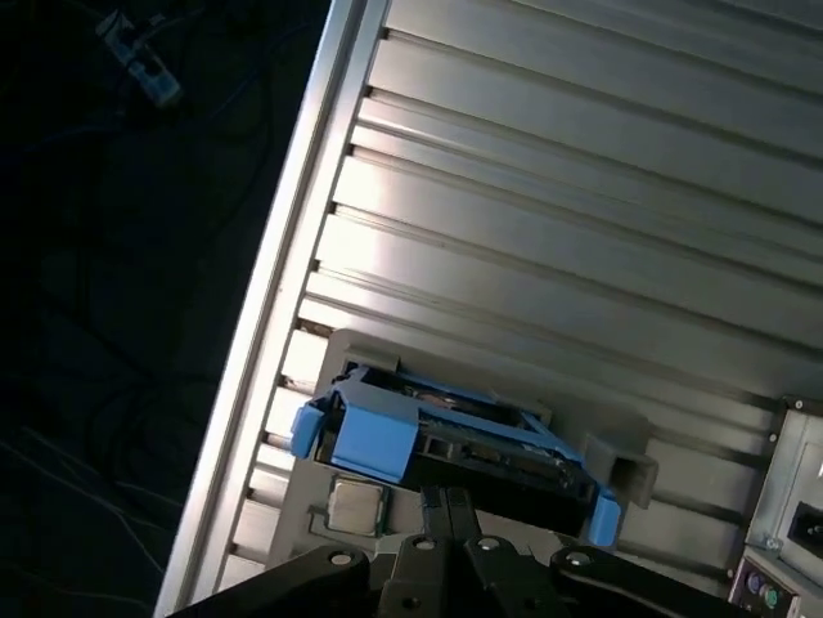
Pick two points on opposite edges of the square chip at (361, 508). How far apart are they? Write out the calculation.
True size ≈ 3.3 cm
Opposite edges: (328, 502), (380, 512)
Apparent size = √((380 - 328)² + (512 - 502)²) = 53 px
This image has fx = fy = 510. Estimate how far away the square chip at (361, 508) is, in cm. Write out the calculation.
Depth = focal length × true size / apparent size = 510 × 3.3 / 53 = 31.8 cm
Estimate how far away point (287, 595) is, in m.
0.091
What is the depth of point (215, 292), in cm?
114.2
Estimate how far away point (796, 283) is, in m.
0.333
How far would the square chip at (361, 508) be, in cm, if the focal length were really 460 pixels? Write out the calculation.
Depth = focal length × true size / apparent size = 460 × 3.3 / 53 = 28.6 cm
